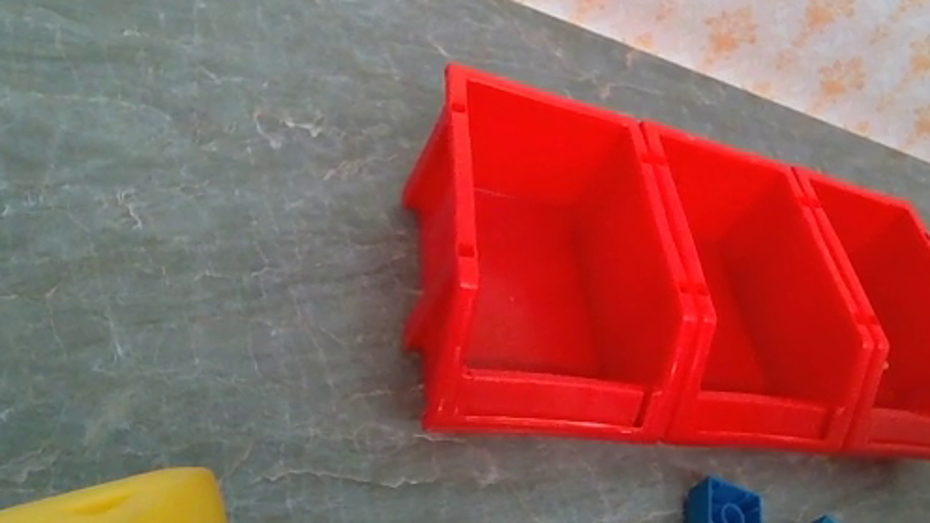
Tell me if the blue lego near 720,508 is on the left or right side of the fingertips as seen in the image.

right

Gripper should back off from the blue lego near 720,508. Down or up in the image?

up

